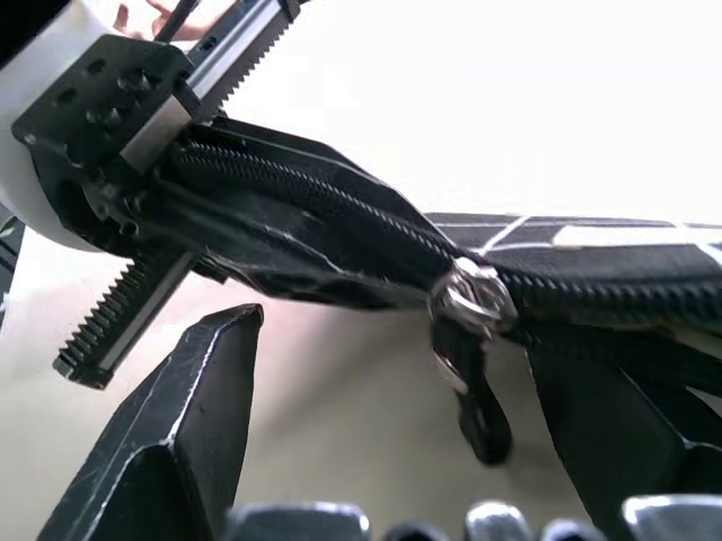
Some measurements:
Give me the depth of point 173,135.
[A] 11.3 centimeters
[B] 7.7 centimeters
[A] 11.3 centimeters
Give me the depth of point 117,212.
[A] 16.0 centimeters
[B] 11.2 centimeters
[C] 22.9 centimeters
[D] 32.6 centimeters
[B] 11.2 centimeters
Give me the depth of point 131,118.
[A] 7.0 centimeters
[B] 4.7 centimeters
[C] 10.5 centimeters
[C] 10.5 centimeters
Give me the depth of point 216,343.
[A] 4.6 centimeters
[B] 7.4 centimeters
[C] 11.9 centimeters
[B] 7.4 centimeters
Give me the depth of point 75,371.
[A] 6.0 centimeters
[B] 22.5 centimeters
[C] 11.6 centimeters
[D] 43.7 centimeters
[C] 11.6 centimeters
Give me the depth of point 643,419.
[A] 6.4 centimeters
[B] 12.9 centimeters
[A] 6.4 centimeters
